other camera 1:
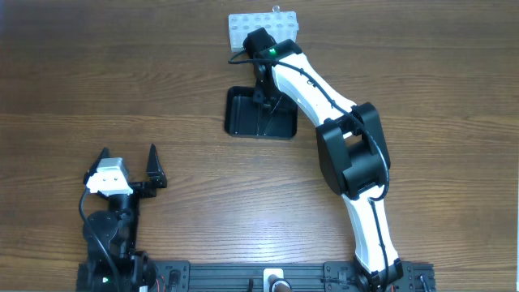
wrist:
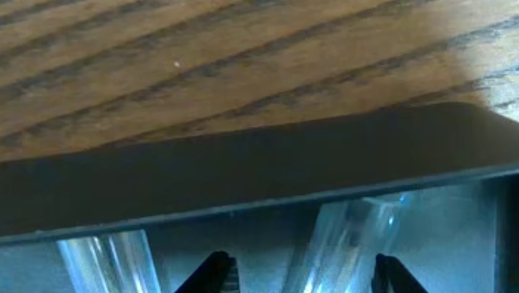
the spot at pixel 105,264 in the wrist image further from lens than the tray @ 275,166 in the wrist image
yes

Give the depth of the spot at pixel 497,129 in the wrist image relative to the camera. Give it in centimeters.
7.3 centimetres

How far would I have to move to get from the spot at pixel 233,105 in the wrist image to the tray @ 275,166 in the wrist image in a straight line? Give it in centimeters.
3.1 centimetres

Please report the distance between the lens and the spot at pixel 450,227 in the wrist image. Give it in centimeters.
10.5 centimetres

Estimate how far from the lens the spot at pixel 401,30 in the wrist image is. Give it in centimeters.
9.2 centimetres

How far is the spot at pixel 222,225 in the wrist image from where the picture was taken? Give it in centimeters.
11.0 centimetres

